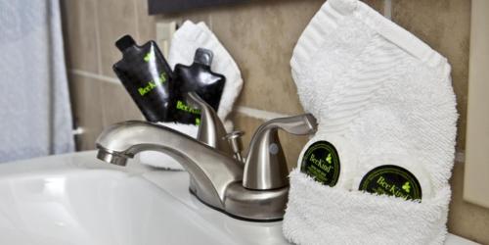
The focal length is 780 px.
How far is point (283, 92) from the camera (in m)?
0.828
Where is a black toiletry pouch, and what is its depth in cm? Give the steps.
Pixel: (146, 78)
Edges: (125, 35), (166, 121)
Size in the image = sqrt((166 - 125)**2 + (121 - 35)**2) = 95 px
Real size ~ 11.3 cm
Depth = focal length * real size / size in the image = 780 * 11.3 / 95 = 92.8 cm
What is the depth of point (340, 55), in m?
0.690
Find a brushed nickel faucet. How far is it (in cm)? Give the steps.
Pixel: (216, 160)
Edges: (101, 134), (285, 175)
Size in the image = sqrt((285 - 101)**2 + (175 - 134)**2) = 189 px
Real size ~ 18.3 cm
Depth = focal length * real size / size in the image = 780 * 18.3 / 189 = 75.5 cm
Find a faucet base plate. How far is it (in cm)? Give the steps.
Pixel: (252, 204)
Edges: (190, 192), (285, 206)
Size in the image = sqrt((285 - 190)**2 + (206 - 192)**2) = 96 px
Real size ~ 9.2 cm
Depth = focal length * real size / size in the image = 780 * 9.2 / 96 = 74.7 cm
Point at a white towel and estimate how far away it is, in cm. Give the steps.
Pixel: (218, 66)
Edges: (175, 168), (210, 30)
Size in the image = sqrt((210 - 175)**2 + (168 - 30)**2) = 142 px
Real size ~ 16.8 cm
Depth = focal length * real size / size in the image = 780 * 16.8 / 142 = 92.3 cm
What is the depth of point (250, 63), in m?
0.875
